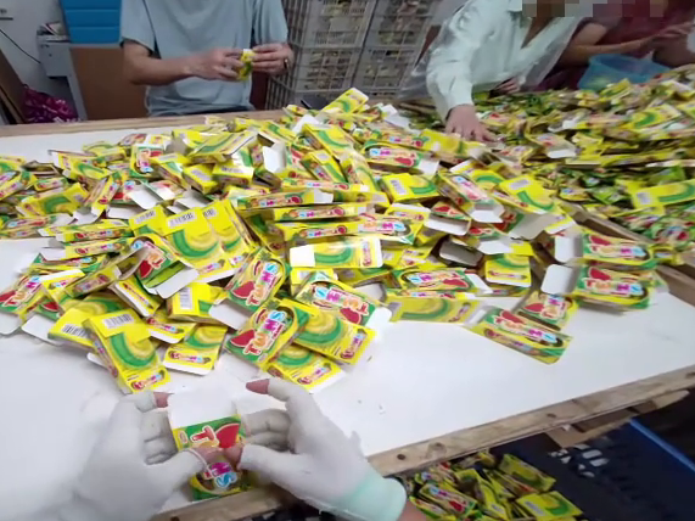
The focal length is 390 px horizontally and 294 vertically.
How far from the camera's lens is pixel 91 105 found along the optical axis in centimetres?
211.4

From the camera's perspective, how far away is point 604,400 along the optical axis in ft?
1.57

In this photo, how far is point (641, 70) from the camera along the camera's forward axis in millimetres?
1954

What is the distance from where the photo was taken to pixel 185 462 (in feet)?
0.77

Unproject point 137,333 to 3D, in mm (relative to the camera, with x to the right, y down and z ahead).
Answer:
(-214, 97, 351)

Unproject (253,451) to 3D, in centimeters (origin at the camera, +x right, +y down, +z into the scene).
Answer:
(-6.8, 19.2, 26.3)

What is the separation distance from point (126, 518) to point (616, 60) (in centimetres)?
214.9

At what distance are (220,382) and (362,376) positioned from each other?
0.16m

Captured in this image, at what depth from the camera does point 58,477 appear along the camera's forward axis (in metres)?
0.25

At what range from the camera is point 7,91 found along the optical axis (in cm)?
180.4

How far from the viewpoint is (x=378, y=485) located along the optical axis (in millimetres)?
262

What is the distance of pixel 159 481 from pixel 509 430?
0.33m

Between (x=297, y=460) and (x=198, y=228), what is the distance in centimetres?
34.2

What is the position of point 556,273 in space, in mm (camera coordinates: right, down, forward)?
(272, 33, 668)

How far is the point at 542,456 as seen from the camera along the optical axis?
1031mm

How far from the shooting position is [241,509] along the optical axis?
0.846 ft

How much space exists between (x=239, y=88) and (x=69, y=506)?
1.59 meters
